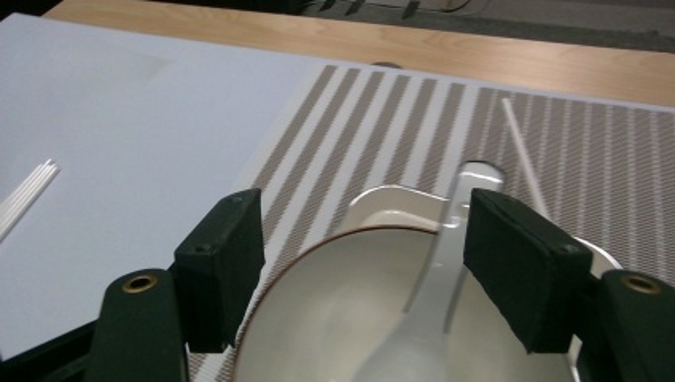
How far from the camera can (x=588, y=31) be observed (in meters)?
1.255

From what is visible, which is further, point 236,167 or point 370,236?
point 236,167

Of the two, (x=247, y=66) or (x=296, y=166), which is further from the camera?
(x=247, y=66)

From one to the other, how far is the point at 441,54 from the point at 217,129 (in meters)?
0.223

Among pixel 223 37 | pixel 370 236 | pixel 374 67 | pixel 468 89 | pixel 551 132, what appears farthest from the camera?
pixel 223 37

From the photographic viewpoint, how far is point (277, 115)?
0.292 meters

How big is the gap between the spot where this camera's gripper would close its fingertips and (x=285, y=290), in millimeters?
51

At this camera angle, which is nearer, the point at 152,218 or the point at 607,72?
the point at 152,218

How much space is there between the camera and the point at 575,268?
0.220ft

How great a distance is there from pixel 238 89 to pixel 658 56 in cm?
36.5

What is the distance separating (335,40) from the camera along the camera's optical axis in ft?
1.227

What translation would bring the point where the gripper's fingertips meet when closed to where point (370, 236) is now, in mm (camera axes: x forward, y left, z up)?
(33, -5, -11)

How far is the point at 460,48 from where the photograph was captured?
13.22 inches

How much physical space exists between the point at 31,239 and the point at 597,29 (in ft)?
5.477

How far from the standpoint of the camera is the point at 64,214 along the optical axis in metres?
0.270

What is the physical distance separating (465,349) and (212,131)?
0.821ft

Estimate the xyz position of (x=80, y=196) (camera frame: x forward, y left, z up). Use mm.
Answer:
(278, 208, -4)

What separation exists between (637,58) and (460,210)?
11.49 inches

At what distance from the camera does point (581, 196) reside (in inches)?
8.34

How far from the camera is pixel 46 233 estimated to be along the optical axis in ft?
0.861

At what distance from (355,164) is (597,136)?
16.6cm

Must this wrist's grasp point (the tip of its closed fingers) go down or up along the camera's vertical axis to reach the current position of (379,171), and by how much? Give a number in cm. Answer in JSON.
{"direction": "up", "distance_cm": 2.3}

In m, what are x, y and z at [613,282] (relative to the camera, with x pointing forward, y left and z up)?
(0.064, -0.052, -0.017)

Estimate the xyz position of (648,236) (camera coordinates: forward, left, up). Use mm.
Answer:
(193, -176, -25)

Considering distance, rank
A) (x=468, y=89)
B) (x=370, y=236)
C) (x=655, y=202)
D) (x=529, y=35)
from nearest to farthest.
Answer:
(x=370, y=236) → (x=655, y=202) → (x=468, y=89) → (x=529, y=35)

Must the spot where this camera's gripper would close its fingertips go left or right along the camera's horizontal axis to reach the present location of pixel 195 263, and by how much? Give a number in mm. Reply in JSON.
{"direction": "left", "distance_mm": 37}

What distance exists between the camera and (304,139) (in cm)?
27.3
